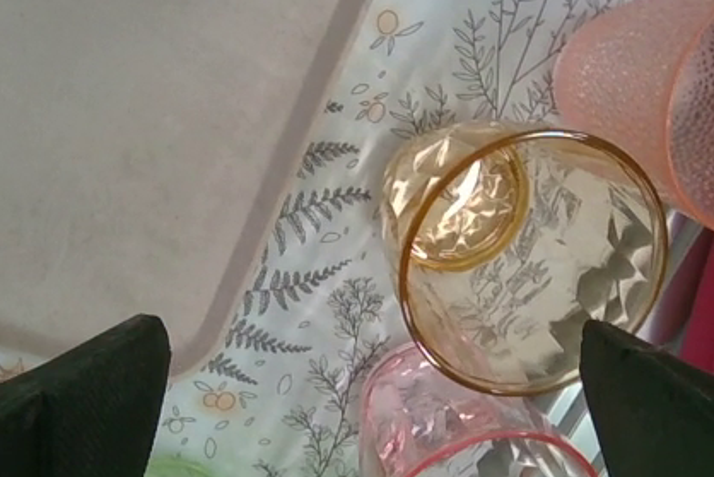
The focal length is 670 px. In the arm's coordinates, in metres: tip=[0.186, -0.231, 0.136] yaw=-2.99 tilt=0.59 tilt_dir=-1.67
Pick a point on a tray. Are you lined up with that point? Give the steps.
Tray: pixel (89, 31)
Where the gripper would land: (321, 199)
Error right in the picture ~ -0.081 m
Error up in the picture ~ 0.065 m
Picture right, in the arm's axes = (cos(yaw), sin(yaw)) = (cos(-2.99), sin(-2.99)) = (-0.989, -0.151)
Picture up, in the arm's axes = (-sin(yaw), cos(yaw)) = (0.151, -0.989)
Move = error right * picture right + error up * picture up = -0.081 * (-0.989, -0.151) + 0.065 * (0.151, -0.989) = (0.090, -0.052) m
Goal = tip + move = (0.186, -0.231) + (0.090, -0.052) = (0.276, -0.283) m
Distance to move = sqrt(0.090**2 + (-0.052)**2) = 0.104 m
Lined up (within 0.02 m)? 0.104 >= 0.02, so no
